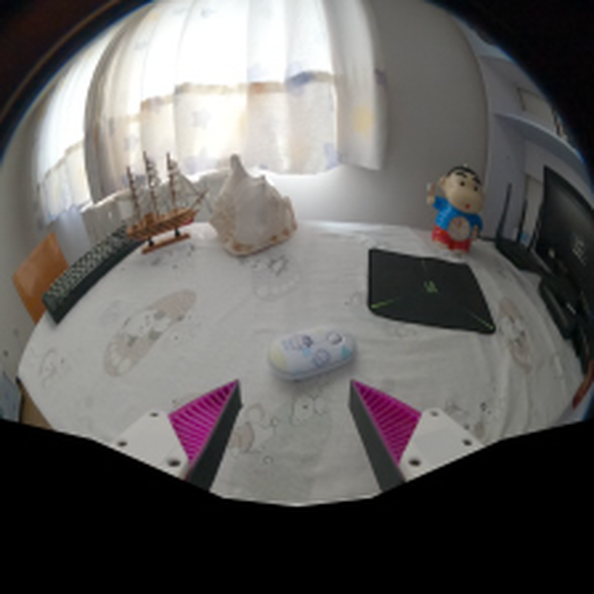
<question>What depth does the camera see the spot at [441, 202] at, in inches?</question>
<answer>About 18.2 inches.</answer>
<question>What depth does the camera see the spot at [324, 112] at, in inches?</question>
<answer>About 19.0 inches.</answer>
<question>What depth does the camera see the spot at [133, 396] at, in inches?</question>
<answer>About 8.3 inches.</answer>
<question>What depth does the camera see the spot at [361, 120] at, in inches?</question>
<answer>About 21.0 inches.</answer>
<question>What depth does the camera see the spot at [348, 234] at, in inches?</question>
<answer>About 20.7 inches.</answer>
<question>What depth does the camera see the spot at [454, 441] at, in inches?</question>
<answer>About 2.5 inches.</answer>
